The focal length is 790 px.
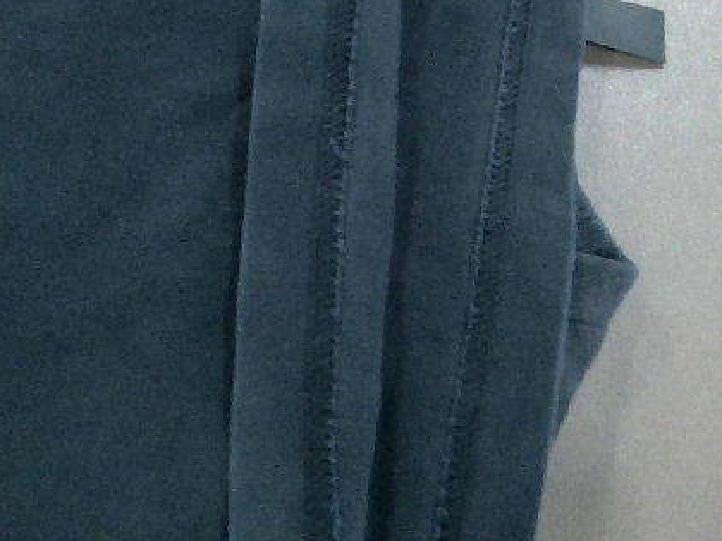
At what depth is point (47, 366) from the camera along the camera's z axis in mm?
170

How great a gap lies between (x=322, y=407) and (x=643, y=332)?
0.08 m

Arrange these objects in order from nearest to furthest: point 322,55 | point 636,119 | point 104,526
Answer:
1. point 104,526
2. point 322,55
3. point 636,119

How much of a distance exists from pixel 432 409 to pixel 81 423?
7.4cm

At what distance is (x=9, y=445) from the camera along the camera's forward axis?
0.544 feet

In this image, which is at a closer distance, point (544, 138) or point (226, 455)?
point (226, 455)

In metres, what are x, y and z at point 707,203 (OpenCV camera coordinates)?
(0.087, -0.017, 0.201)

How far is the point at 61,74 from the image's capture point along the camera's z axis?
186 mm

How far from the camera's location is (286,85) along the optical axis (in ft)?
0.60

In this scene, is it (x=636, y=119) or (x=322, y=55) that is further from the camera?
(x=636, y=119)

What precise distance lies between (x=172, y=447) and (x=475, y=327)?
0.07 metres

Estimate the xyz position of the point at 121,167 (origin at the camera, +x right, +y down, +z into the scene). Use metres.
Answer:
(-0.055, -0.024, 0.181)

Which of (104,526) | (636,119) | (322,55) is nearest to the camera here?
(104,526)

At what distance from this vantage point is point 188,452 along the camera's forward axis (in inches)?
6.61

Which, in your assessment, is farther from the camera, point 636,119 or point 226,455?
point 636,119

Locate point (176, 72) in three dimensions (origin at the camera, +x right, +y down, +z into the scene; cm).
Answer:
(-4.4, -4.7, 18.7)

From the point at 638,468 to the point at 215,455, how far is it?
95 mm

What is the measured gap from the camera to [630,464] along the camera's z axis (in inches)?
7.25

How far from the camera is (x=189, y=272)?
17.7 centimetres

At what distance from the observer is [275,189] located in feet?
0.58

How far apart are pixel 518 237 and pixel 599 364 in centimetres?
3.7

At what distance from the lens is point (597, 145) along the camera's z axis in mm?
202

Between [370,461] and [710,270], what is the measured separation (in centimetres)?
9.7
